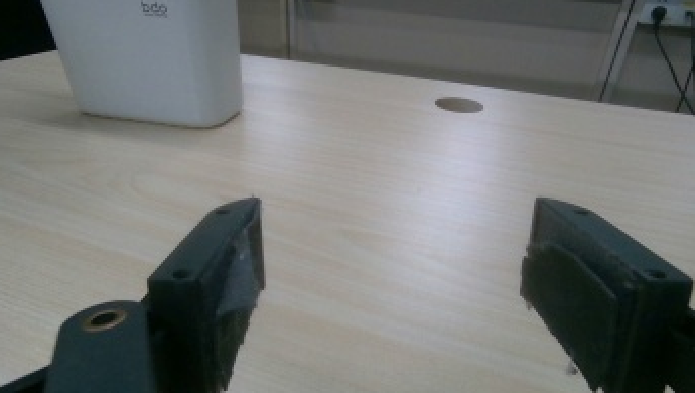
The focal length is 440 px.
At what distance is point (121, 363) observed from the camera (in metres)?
0.06

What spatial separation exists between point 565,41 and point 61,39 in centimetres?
147.4

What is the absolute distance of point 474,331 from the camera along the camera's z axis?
0.634 ft

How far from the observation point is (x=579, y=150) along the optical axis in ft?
1.19

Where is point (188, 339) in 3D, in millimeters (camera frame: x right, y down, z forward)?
(-25, 22, 68)

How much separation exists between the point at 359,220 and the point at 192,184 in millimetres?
118

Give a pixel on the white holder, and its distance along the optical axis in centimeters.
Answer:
(137,47), 34.5 centimeters

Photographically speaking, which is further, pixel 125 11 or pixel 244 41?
pixel 244 41

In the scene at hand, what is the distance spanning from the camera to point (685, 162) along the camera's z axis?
0.35 metres

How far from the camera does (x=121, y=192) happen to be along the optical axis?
285 millimetres

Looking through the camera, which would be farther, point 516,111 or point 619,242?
point 516,111

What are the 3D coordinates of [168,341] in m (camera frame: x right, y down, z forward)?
(-0.028, 0.023, 0.068)

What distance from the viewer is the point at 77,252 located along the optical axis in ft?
0.76

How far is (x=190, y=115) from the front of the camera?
0.37 meters

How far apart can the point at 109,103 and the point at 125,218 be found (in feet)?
0.57

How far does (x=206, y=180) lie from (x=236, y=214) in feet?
0.73

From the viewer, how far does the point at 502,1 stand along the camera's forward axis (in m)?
1.42

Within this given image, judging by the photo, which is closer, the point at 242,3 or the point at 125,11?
the point at 125,11
